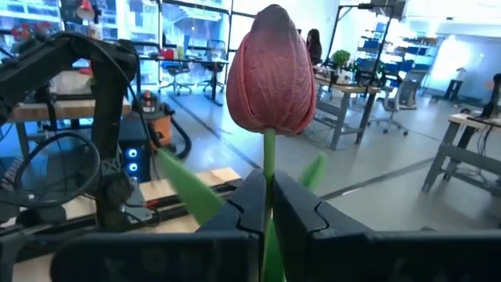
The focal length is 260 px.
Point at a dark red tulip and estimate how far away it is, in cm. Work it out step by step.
Location: (270, 88)
Endpoints: (230, 69), (311, 69)
Apparent span = 311 − 230 = 81 px
Physical span ≈ 3.2 cm
Depth = focal length × physical span / apparent span = 260 × 3.2 / 81 = 10.3 cm
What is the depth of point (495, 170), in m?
2.170
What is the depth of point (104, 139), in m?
0.503
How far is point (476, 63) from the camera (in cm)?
462.8
